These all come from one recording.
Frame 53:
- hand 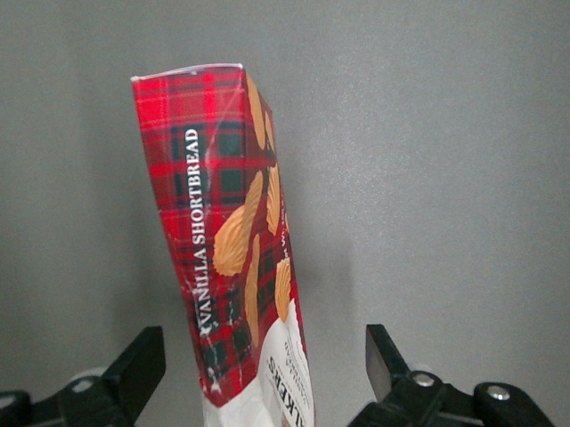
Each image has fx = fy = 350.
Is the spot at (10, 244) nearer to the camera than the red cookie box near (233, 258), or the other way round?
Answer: the red cookie box near (233, 258)
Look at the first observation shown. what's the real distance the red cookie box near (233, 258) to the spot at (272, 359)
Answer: 0.064 m
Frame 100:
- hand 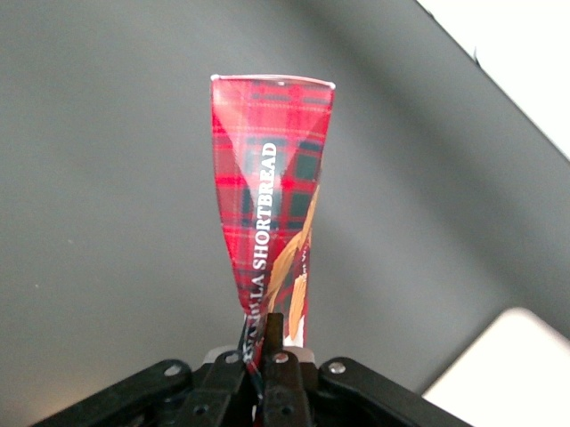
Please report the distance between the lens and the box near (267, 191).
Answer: 0.108 m
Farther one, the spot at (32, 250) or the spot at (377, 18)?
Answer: the spot at (32, 250)
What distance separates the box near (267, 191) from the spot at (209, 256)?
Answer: 0.513 m
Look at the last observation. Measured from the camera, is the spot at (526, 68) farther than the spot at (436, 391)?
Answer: no
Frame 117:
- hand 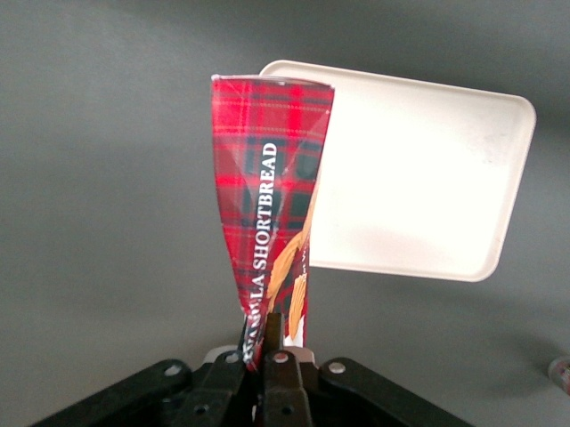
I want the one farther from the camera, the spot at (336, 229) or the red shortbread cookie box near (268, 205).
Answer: the spot at (336, 229)
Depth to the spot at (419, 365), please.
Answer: 0.541 m
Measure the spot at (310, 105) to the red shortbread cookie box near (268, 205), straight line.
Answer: 0.034 m
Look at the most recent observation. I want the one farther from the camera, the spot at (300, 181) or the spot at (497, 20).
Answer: the spot at (497, 20)
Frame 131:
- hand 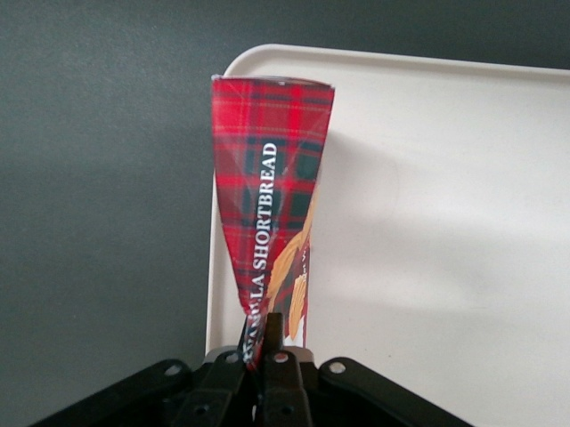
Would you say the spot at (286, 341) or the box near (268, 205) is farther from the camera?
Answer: the spot at (286, 341)
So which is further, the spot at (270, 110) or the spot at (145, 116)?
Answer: the spot at (145, 116)
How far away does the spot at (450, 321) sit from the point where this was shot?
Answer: 0.248 m
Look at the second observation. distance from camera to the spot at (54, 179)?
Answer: 0.594 m
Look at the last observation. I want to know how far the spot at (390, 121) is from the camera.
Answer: 0.227 m
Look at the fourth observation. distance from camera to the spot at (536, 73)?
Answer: 0.218 m
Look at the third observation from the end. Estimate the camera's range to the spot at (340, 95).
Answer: 0.539 m
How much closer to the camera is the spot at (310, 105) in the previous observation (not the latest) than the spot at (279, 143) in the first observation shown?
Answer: 0.119 m
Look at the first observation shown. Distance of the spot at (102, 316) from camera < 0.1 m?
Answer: no
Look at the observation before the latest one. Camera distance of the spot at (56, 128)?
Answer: 0.438 m
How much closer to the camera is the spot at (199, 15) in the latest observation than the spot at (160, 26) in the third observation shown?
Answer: 0.201 m
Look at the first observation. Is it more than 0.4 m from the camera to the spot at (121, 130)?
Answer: no
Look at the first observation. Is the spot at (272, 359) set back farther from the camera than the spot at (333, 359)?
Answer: no
